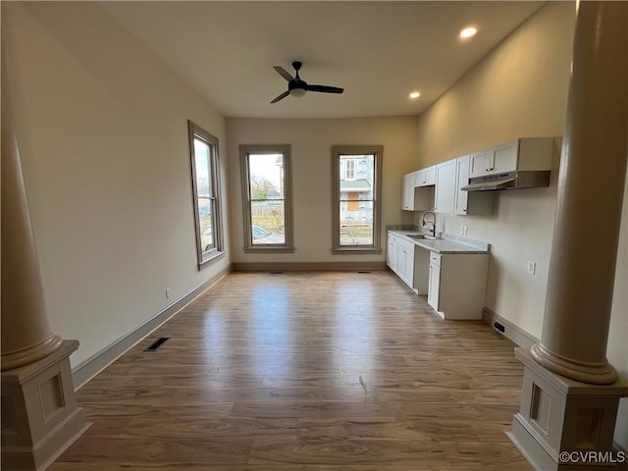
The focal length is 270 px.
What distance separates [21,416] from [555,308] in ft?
9.74

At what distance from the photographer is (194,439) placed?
1.71m

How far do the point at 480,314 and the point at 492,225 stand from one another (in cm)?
114

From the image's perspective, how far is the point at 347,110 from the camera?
17.1ft

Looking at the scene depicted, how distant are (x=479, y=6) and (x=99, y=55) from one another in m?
3.45

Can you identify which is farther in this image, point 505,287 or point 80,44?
point 505,287

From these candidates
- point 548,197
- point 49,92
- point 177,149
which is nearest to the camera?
point 49,92

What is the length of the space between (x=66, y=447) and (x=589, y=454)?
2.95 metres

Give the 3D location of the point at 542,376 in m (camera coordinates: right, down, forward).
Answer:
(1.26, 0.78, 1.51)

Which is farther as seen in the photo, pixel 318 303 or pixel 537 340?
pixel 318 303

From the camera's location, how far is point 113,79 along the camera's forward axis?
2594 mm

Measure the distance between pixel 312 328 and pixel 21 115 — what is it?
3032 mm

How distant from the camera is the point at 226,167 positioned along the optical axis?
5.70 meters

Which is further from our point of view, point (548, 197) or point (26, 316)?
point (548, 197)

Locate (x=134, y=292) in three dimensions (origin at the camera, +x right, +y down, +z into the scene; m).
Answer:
(-1.90, 0.61, 2.89)

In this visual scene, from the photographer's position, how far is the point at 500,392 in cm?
212

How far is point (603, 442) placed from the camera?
1435 millimetres

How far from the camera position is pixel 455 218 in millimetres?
4098

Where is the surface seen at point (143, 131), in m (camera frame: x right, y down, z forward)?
(-1.90, -1.15, 3.04)

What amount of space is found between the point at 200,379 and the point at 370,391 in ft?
4.60

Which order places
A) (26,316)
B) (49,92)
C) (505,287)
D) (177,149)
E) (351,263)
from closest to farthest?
(26,316)
(49,92)
(505,287)
(177,149)
(351,263)

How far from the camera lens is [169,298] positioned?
3.56m

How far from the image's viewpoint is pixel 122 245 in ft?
8.83
